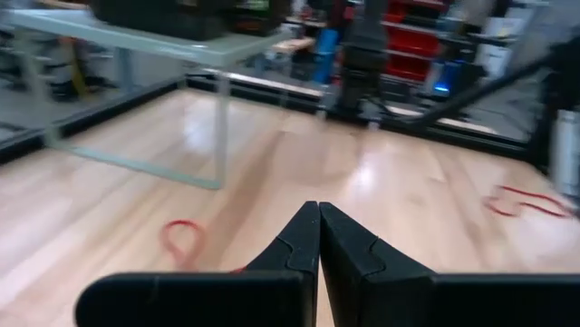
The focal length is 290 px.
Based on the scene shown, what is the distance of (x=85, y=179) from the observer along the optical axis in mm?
323

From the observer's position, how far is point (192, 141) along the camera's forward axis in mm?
437

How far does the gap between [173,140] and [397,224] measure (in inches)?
12.89

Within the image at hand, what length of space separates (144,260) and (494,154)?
620 mm

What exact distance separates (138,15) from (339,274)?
0.34 meters

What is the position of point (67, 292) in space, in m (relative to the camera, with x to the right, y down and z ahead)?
(-0.163, 0.092, 0.210)

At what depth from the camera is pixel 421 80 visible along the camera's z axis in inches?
137.68

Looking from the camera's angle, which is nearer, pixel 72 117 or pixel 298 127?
pixel 72 117

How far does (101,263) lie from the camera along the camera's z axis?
0.23m

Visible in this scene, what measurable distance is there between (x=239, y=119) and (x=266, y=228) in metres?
0.29

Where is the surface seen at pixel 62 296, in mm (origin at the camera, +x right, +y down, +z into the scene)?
(-163, 93, 207)

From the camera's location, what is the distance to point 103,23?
12.20 inches

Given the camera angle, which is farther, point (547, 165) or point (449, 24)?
point (449, 24)

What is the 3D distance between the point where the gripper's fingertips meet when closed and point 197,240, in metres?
0.20

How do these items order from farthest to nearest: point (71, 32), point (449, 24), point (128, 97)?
point (449, 24), point (128, 97), point (71, 32)

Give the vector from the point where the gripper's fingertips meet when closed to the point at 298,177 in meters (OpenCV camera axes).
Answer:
(-0.002, -0.004, 0.284)

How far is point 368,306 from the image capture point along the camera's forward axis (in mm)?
55

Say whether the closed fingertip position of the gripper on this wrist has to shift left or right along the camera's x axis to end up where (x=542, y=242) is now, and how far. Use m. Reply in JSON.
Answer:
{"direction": "right", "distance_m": 0.290}

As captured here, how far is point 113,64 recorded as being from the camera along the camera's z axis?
2.98 meters

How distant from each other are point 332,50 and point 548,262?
132.24 inches

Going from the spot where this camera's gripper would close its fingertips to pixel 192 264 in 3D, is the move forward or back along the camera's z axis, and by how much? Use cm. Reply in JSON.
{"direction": "forward", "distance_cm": 13.8}

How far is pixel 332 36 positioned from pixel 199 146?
3.32m

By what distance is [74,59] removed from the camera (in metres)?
2.30

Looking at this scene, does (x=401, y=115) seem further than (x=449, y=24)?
No

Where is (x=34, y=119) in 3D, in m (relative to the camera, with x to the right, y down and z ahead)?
(-1.839, -0.332, 2.073)

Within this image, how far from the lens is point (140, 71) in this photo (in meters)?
2.95

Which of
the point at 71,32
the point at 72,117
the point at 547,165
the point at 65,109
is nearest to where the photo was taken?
the point at 71,32
